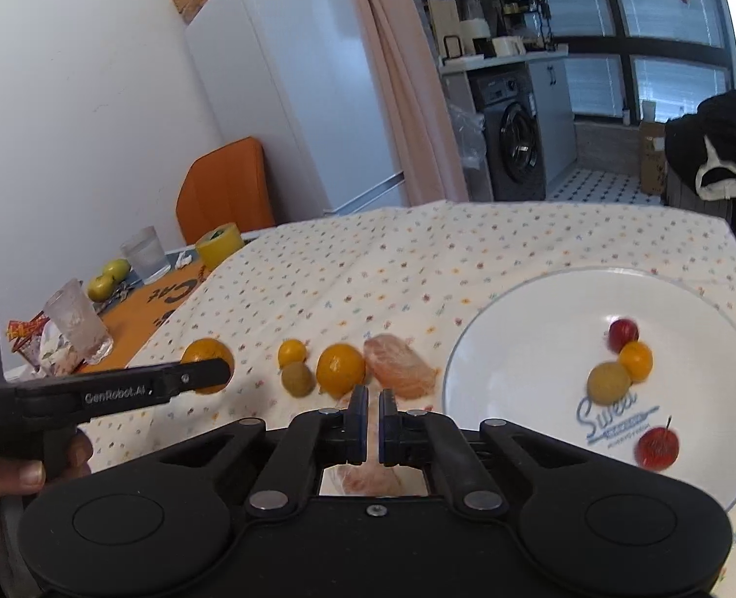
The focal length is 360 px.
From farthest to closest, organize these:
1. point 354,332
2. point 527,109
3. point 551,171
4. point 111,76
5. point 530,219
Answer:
point 551,171 > point 527,109 > point 111,76 > point 530,219 > point 354,332

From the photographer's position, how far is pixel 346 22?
2.943 ft

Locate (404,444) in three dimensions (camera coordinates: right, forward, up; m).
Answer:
(0.010, 0.092, -0.039)

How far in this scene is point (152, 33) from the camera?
3.011 ft

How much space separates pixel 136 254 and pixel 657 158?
248.0cm

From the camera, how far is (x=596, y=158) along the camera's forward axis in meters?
2.11

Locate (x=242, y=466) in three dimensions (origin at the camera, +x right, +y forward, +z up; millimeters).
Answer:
(-28, 72, -37)

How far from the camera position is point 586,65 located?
1.82m

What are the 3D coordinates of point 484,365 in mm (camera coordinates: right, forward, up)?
(74, 220, -42)

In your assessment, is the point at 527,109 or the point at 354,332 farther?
the point at 527,109

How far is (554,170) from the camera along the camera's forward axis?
6.517ft

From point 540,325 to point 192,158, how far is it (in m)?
1.37

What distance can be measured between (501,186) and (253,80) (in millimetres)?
1200

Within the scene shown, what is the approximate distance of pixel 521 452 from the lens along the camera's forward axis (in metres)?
0.07

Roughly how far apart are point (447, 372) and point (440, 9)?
1.68m

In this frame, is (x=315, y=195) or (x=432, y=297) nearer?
(x=432, y=297)

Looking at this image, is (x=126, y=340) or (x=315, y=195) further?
(x=315, y=195)

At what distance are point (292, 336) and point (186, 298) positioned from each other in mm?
284

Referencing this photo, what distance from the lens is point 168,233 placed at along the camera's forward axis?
1224 millimetres

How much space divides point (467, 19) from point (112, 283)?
2.48 metres

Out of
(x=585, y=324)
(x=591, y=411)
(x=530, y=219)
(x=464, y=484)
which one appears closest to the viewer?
(x=464, y=484)

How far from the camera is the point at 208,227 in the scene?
1.22m

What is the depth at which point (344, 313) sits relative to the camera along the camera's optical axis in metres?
0.35
